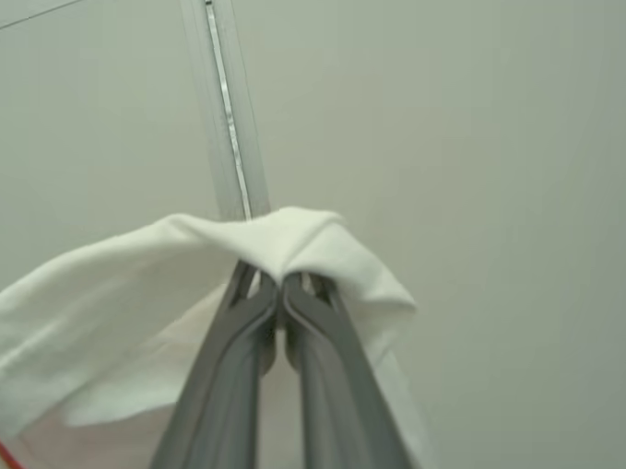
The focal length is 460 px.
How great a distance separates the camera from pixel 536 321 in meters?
0.518

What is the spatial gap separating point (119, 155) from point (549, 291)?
0.521m

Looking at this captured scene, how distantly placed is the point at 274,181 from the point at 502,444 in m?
0.384

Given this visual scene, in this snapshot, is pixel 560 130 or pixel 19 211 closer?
pixel 560 130

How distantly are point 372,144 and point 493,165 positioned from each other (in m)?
0.130

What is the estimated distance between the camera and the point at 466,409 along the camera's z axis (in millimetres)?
532

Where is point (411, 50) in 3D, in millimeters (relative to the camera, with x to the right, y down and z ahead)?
(110, -205, 507)

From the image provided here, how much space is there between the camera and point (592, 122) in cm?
49.5

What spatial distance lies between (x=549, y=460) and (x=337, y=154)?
0.403 meters

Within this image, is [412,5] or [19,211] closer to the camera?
[412,5]

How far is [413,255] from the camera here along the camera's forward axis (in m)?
0.526

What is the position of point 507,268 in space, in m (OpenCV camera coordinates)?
(0.208, 0.036, 0.515)

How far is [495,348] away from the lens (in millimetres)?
524

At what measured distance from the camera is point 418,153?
514 millimetres

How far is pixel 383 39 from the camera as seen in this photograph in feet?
1.670

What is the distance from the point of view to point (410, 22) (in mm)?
505

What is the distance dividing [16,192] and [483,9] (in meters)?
0.616

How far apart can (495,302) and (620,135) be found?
216mm

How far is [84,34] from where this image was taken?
54.1 centimetres

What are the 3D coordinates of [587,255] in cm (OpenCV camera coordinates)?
(28.7, 2.1, 50.6)

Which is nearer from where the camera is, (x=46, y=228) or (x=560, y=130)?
(x=560, y=130)
